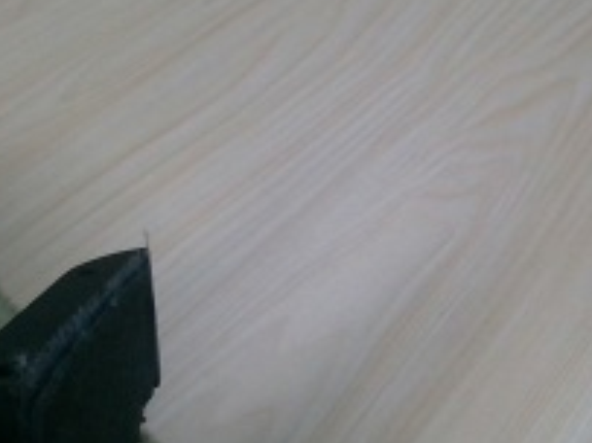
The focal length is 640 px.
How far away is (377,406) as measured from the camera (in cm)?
24.1

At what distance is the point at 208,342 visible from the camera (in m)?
0.26

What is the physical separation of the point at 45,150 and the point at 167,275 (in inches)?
3.64

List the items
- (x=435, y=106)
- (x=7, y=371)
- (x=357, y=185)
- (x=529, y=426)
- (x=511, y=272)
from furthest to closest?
(x=435, y=106) → (x=357, y=185) → (x=511, y=272) → (x=529, y=426) → (x=7, y=371)

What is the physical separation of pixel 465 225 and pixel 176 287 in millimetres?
131

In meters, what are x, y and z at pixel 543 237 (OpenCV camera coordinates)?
(0.114, 0.007, 0.282)

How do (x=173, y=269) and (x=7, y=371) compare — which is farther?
(x=173, y=269)

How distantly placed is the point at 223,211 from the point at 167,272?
38 millimetres

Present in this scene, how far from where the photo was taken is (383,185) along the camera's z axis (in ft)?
0.98

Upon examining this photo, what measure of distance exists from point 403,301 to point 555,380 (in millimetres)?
69

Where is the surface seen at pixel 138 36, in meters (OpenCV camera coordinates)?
(-0.083, -0.099, 0.351)

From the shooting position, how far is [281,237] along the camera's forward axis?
0.28 metres

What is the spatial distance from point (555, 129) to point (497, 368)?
13.7 centimetres

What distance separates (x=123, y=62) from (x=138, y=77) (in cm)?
1.3

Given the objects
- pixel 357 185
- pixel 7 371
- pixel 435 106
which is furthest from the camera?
pixel 435 106

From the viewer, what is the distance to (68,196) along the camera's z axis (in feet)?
0.97

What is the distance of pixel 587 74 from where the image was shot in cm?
33.9

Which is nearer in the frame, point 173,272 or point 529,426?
point 529,426

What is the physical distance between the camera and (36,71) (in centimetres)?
33.6

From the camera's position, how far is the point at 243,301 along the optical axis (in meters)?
0.27

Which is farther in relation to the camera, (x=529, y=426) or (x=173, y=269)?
(x=173, y=269)

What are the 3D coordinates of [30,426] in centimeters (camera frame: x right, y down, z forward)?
(-2.7, 2.1, 6.6)

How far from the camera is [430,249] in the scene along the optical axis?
0.915ft
